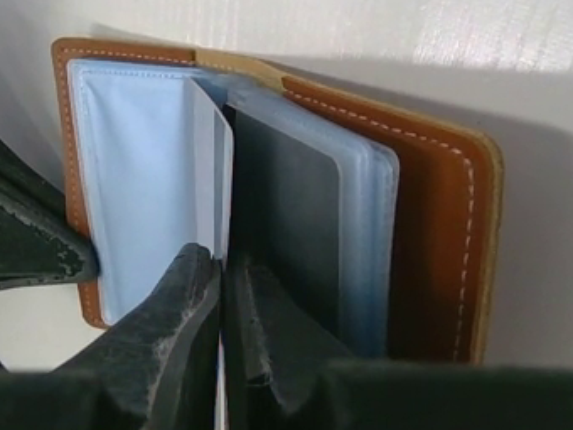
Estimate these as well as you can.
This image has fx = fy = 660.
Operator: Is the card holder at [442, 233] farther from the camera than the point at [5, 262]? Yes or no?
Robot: No
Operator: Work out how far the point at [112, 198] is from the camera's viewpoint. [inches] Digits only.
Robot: 7.9
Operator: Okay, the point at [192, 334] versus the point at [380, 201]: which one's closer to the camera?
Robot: point at [192, 334]
